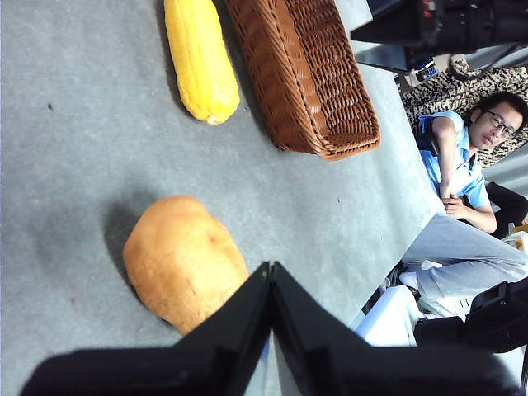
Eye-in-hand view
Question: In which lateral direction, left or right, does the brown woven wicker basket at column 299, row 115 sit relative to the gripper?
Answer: For the brown woven wicker basket at column 299, row 115, it's right.

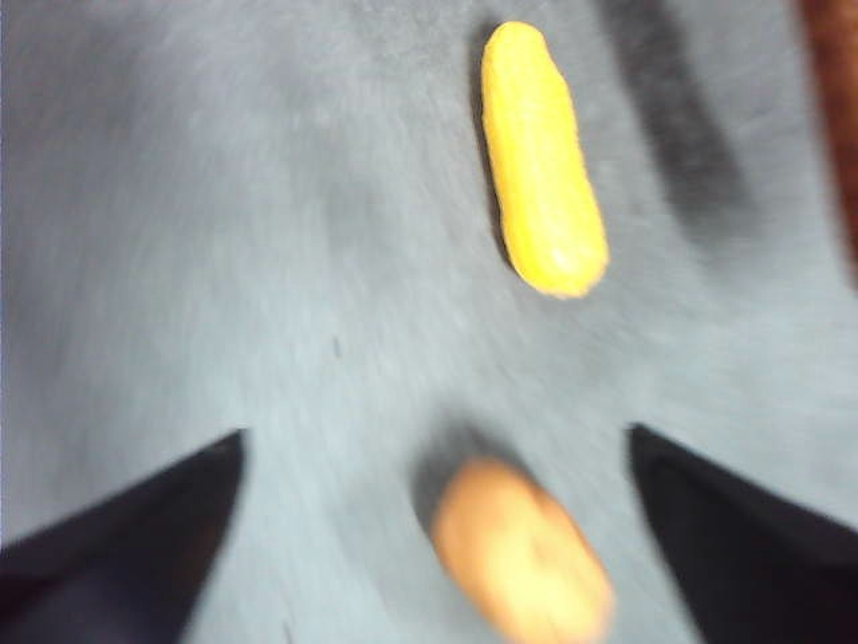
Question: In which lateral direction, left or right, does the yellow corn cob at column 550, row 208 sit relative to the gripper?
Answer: For the yellow corn cob at column 550, row 208, it's right.

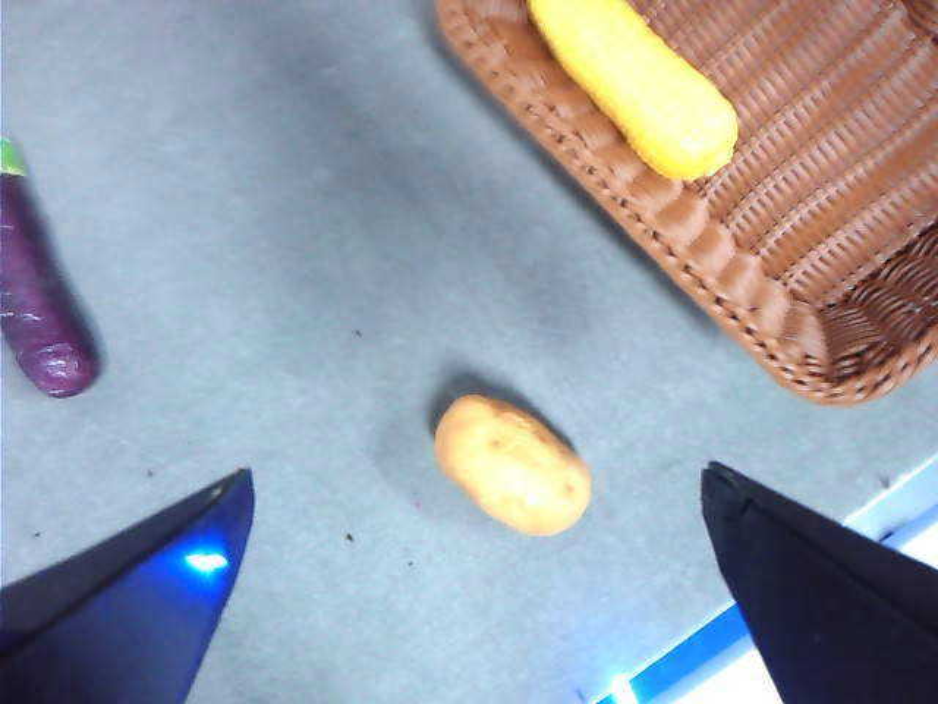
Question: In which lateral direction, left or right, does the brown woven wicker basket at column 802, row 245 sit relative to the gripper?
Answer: For the brown woven wicker basket at column 802, row 245, it's right.

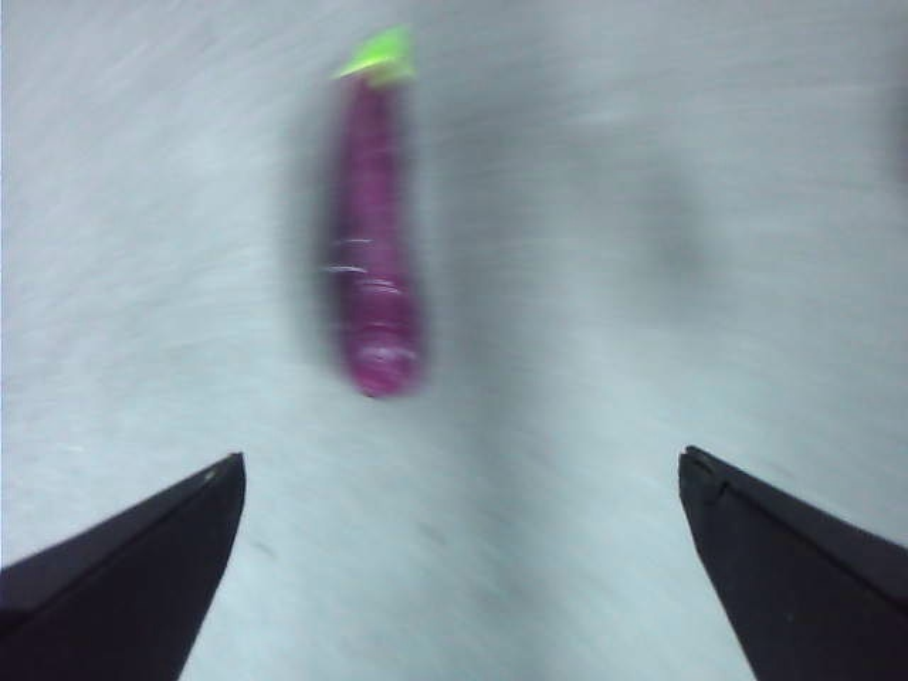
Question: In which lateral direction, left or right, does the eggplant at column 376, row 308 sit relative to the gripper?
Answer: For the eggplant at column 376, row 308, it's left.

